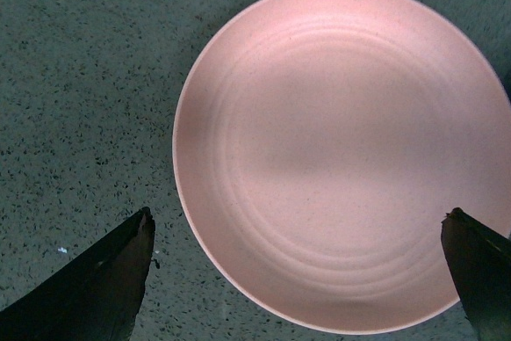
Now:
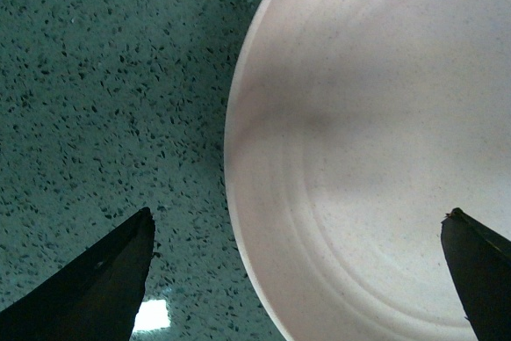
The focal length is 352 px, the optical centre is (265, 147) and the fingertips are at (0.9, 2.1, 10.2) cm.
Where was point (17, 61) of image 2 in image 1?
[68, 66]
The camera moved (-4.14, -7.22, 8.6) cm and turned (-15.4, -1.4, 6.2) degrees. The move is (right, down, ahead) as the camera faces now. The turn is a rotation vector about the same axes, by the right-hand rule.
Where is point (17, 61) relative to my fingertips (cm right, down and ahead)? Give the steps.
Same point in image 1: (68, 66)
Lens distortion: small
Corrected for the turn = (68, 66) rotated by (15.4, 1.4, -6.2) degrees = (47, -16)
Disparity in y = -16 - 61 = -77 px
Pixels from centre = -16 - 147 = -163 px
Depth = (focal length * move down - pixels from centre * move ahead) / disparity = (352 * (-7.22) - (-163) * 8.6) / (-77) = (-2541.44 - (-1401.8)) / (-77) = -1139.64 / (-77) = 14.8 cm
Right of the camera ≈ -10.6 cm
Down from the camera ≈ -3.6 cm
From the fingertips = (right, down, depth) - fingertips = (-10.6, -3.6, 14.8) - (0.9, 2.1, 10.2) = (-11.5, -5.7, 4.6) cm
If I closed now, would that point be between the fingertips? no
